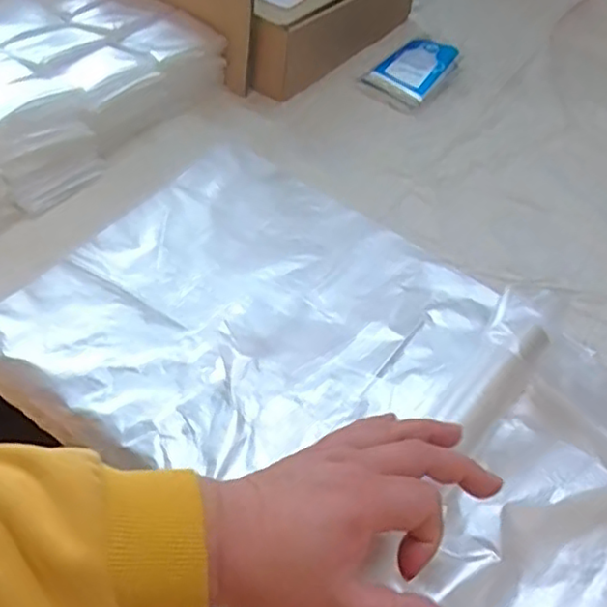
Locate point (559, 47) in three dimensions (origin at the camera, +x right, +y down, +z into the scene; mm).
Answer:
(303, -303, 769)

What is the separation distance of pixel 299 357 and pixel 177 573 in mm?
198

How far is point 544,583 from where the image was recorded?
390 millimetres

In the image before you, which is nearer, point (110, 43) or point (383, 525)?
point (383, 525)

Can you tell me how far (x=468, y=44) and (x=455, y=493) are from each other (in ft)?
1.787

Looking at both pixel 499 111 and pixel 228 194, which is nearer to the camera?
pixel 228 194

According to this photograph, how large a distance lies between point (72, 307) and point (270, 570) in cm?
27.2

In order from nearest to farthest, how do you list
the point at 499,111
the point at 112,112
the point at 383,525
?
the point at 383,525 < the point at 112,112 < the point at 499,111

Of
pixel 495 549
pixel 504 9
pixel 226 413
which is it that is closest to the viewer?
pixel 495 549

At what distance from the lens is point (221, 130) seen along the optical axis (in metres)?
0.628

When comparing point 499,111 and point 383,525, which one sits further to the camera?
point 499,111

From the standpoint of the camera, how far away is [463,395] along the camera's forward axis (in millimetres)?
438

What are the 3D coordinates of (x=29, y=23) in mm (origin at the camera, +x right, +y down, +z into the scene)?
(-258, -263, 610)

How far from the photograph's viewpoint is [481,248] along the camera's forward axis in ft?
1.853

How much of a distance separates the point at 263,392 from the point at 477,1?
0.612m

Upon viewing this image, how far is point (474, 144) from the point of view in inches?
25.42

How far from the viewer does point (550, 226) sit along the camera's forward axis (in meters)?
0.588

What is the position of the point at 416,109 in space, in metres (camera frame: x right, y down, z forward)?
(0.115, -0.197, 0.662)

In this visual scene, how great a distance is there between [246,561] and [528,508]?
0.198 m

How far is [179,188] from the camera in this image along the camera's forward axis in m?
0.574

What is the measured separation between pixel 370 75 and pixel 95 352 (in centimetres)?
40.4

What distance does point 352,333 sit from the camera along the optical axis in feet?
1.619

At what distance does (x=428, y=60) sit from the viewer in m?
0.687
